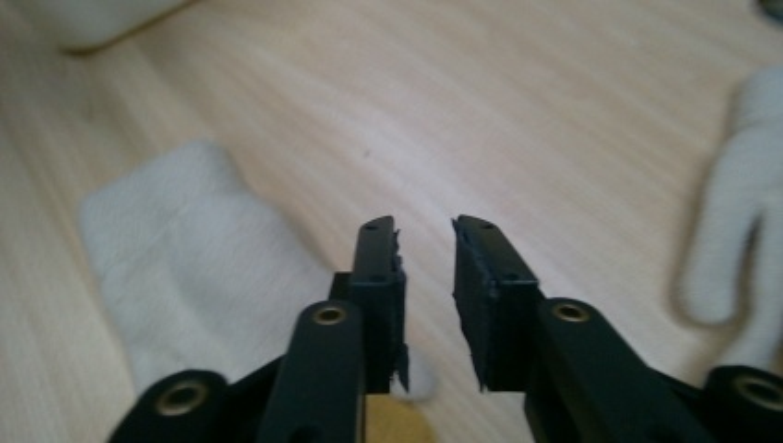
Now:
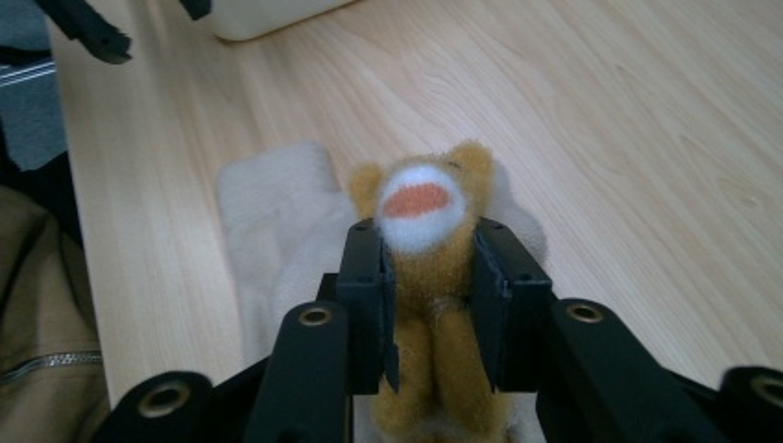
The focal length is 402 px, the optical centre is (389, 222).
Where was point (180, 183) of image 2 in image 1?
[29, 236]
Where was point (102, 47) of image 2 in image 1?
out of view
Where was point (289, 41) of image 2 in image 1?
[157, 38]
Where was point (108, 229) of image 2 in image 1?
out of view
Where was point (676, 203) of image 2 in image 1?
[657, 117]
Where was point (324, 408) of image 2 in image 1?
on the gripper
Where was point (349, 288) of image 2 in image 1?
on the gripper
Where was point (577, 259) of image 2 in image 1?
[567, 205]
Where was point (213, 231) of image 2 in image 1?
[85, 288]
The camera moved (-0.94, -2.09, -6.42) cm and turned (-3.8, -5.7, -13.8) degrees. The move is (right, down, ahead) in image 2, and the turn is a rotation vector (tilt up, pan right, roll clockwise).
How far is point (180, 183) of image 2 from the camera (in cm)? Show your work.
Same point in image 1: (29, 236)
Lens distortion: small
Without the rotation = (29, 236) rotated by (3.8, 5.7, 13.8) degrees = (102, 134)
Shift in x = 102 − 180 = -78 px
Pixels from centre = 102 − 389 = -287 px
Depth = (focal length × move right − pixels from centre × move ahead) / shift = (402 × (-0.94) − (-287) × (-6.42)) / (-78) = (-377.88 − 1842.54) / (-78) = -2220.42 / (-78) = 28.5 cm
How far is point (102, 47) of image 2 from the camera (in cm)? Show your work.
Same point in image 1: out of view, so can't triangulate
Depth by eye ≈ 18.6 cm
